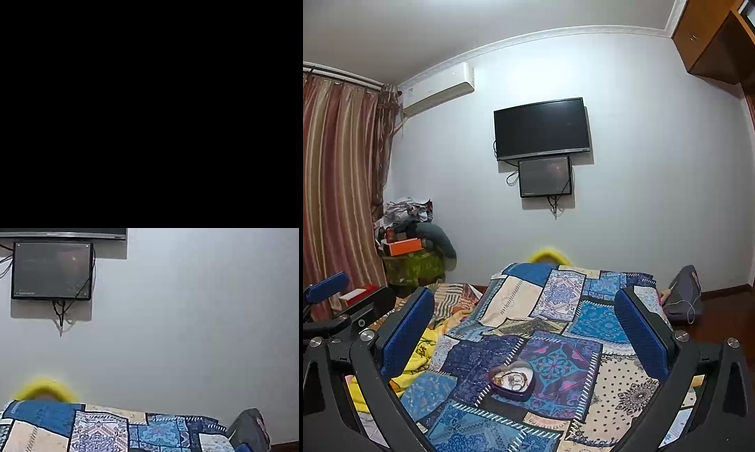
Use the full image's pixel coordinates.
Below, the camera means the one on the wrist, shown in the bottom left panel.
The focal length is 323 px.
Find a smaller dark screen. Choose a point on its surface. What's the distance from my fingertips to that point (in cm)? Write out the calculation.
Where the fingertips would meet: pixel (102, 436), depth ~ 13.1 cm
Smaller dark screen: pixel (52, 270), depth ~ 152.2 cm
Ahead = object depth - fingertip depth = 152.2 - 13.1 = 139.1 cm
Right of the fingertips ~ -24.6 cm
Down from the fingertips ~ -43.1 cm
Total distance = sqrt(ahead**2 + right**2 + down**2) = sqrt(139.1**2 + (-24.6)**2 + (-43.1)**2) = 147.7 cm
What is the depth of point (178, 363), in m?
1.738
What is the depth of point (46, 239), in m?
1.506
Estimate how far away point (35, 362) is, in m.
1.664
